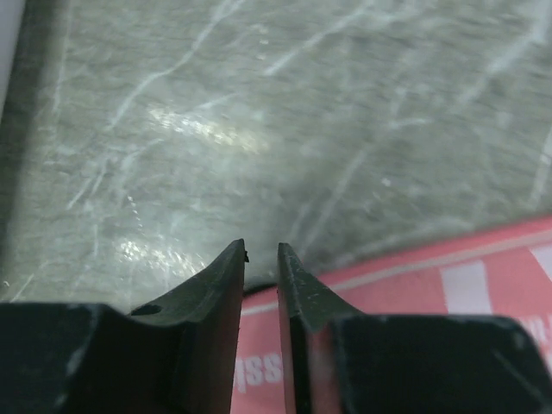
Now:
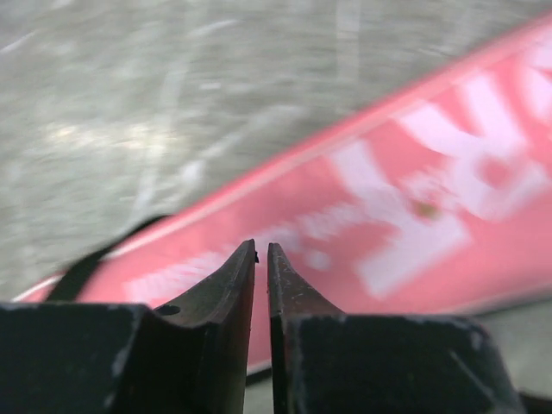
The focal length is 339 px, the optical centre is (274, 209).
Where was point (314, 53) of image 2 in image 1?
[503, 171]
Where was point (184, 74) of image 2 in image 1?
[364, 164]
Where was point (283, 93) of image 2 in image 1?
[458, 206]
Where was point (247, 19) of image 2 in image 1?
[445, 122]
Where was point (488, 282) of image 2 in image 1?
out of view
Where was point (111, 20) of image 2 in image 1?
[309, 96]
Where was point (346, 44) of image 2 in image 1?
[541, 168]
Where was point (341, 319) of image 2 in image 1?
on the gripper
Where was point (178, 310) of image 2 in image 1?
on the gripper
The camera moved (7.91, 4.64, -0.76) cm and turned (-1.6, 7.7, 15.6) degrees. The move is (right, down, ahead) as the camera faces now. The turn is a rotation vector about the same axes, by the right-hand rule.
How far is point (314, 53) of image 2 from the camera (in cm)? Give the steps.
Match in image 1: (503, 171)
Lens distortion: small
With the camera's turn undone = (503, 171) rotated by (1.6, -7.7, -15.6) degrees = (425, 114)
Shift in x = 425 - 314 = 111 px
Pixels from centre = 425 - 274 = 151 px
Depth = (focal length * move right - pixels from centre * move ahead) / shift = (339 * 7.91 - 151 * (-0.76)) / 111 = (2681.49 - (-114.76)) / 111 = 2796.25 / 111 = 25.2 cm
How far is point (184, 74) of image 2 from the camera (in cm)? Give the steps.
Match in image 1: (364, 164)
Lens distortion: small
With the camera's turn undone = (364, 164) rotated by (1.6, -7.7, -15.6) degrees = (301, 140)
Shift in x = 301 - 184 = 117 px
Pixels from centre = 301 - 274 = 27 px
Depth = (focal length * move right - pixels from centre * move ahead) / shift = (339 * 7.91 - 27 * (-0.76)) / 117 = (2681.49 - (-20.52)) / 117 = 2702.01 / 117 = 23.1 cm
